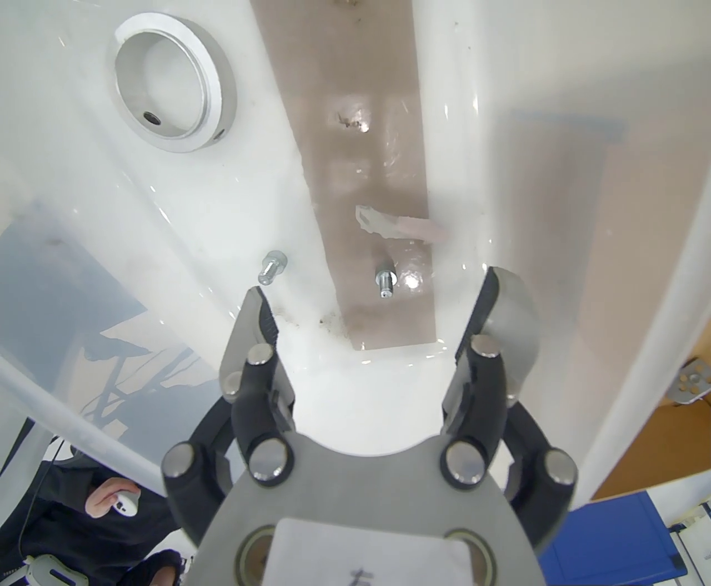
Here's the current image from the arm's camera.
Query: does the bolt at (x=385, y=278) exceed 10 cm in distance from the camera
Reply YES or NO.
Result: YES
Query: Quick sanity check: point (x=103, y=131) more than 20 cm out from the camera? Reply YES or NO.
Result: NO
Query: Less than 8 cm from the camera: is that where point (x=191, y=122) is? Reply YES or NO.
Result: NO
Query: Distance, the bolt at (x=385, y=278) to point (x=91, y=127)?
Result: about 16.3 cm
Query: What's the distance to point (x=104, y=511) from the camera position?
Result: about 53.6 cm
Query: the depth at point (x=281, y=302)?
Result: about 17.4 cm
